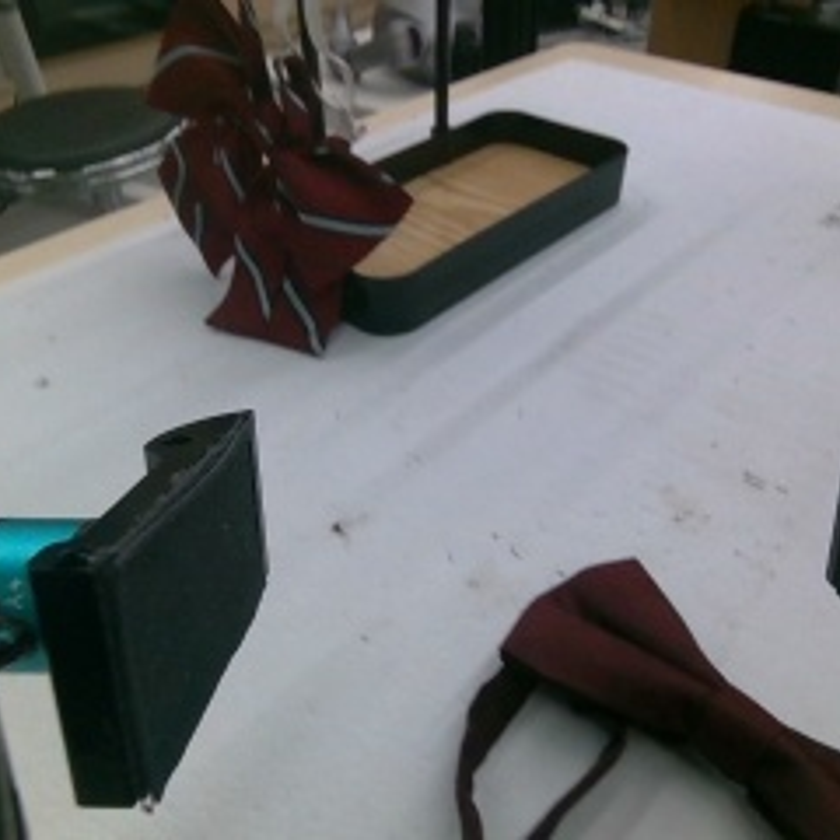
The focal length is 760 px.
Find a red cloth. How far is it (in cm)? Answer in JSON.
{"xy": [288, 208], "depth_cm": 31.1}
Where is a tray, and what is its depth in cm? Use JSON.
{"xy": [512, 180], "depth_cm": 43.9}
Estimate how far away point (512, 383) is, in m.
0.312
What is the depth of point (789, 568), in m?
0.241
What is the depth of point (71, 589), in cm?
6.4
